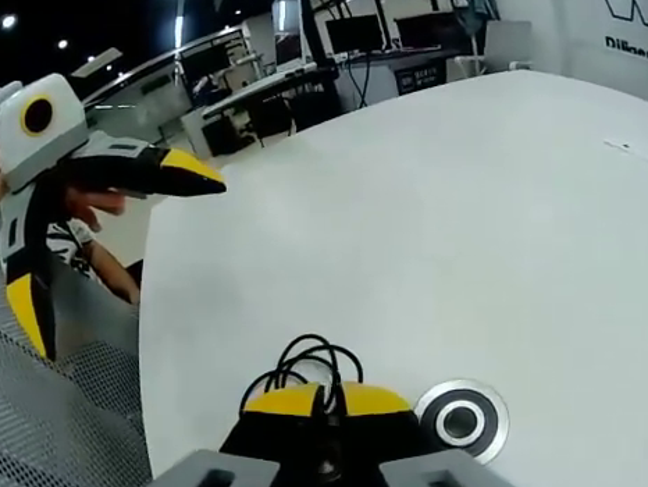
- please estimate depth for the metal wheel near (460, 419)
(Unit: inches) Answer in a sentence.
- The metal wheel near (460, 419) is at a depth of 3.6 in.
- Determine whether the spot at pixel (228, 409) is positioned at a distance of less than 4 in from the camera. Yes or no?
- No
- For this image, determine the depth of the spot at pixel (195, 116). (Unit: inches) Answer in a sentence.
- Measured from the camera, the spot at pixel (195, 116) is 119.2 in away.
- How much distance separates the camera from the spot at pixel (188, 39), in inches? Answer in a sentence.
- In this image, the depth of the spot at pixel (188, 39) is roughly 135.8 in.
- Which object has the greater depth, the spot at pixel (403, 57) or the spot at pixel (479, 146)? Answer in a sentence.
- Looking at the spot at pixel (403, 57) and the spot at pixel (479, 146), the one further back is the spot at pixel (403, 57).
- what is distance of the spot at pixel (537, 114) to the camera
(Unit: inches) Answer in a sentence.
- The range from the camera to the spot at pixel (537, 114) is 14.3 in.
